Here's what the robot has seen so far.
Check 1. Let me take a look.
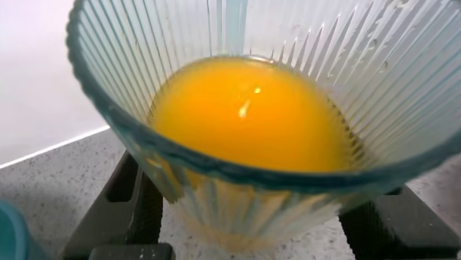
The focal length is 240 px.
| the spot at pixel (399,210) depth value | 71 mm |
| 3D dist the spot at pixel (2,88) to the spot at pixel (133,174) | 257 mm |
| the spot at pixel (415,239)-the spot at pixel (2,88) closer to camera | The spot at pixel (415,239) |
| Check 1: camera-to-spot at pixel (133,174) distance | 84 mm |
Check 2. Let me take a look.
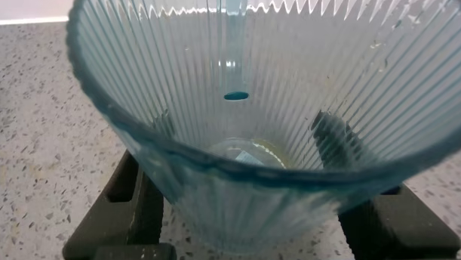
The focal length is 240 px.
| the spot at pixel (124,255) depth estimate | 58 mm |
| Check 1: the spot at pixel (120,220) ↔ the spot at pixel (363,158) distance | 87 mm |
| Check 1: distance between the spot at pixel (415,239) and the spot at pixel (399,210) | 8 mm |
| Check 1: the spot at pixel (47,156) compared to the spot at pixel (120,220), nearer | The spot at pixel (120,220) |
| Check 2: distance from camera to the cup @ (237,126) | 147 mm |
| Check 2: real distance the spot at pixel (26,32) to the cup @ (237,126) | 231 mm |
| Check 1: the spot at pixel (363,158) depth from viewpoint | 94 mm |
